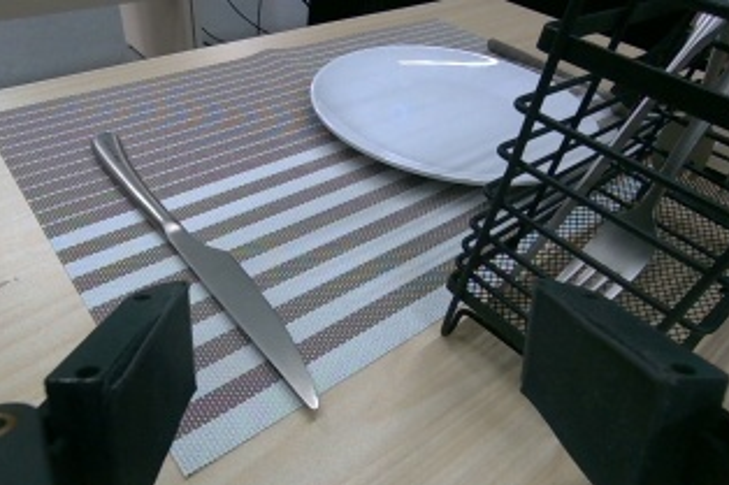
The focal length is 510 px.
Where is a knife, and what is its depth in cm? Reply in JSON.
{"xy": [228, 284], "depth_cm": 23.4}
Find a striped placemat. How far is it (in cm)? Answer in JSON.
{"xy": [342, 228], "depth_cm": 27.7}
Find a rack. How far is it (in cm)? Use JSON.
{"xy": [713, 230], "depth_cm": 28.6}
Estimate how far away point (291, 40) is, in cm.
46.3
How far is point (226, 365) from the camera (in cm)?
21.0
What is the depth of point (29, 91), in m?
0.362
